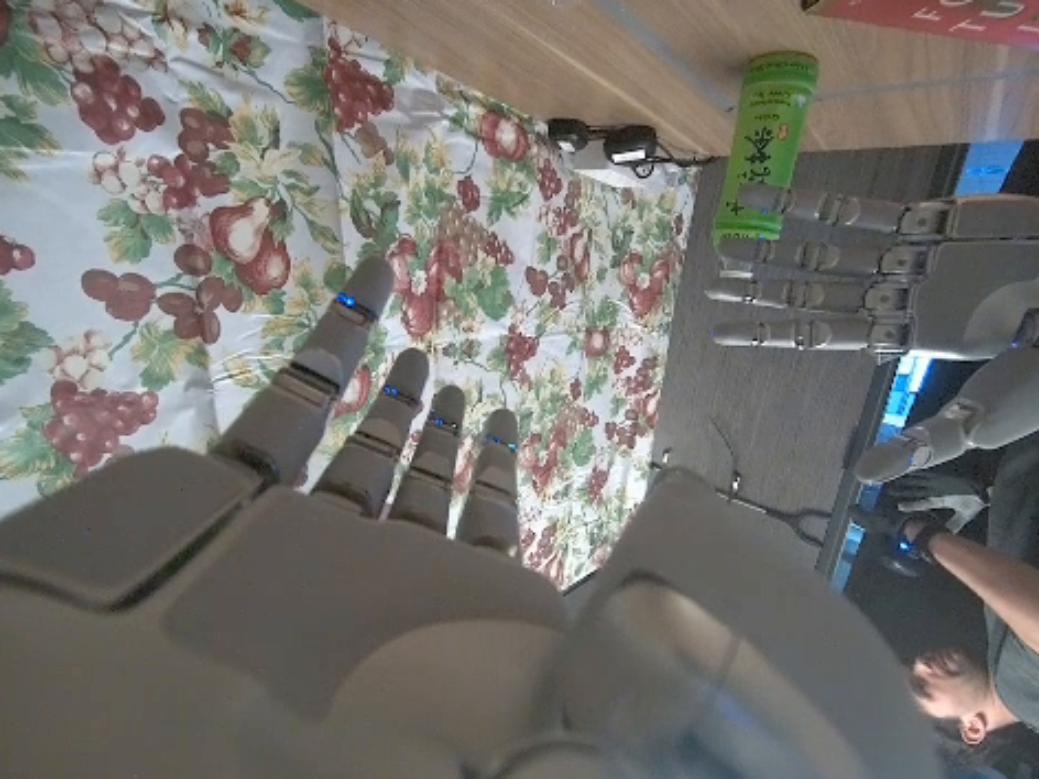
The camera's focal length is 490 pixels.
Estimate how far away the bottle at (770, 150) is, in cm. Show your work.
Real span ≈ 5.7 cm
Edges: (734, 143), (794, 155)
Apparent span = sqrt((794 - 734)^2 + (155 - 143)^2) = 61 px
Depth = focal length * real span / apparent span = 490 * 5.7 / 61 = 45.8 cm
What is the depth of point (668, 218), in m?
1.017
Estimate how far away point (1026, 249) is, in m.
0.271
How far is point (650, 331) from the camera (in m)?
1.065
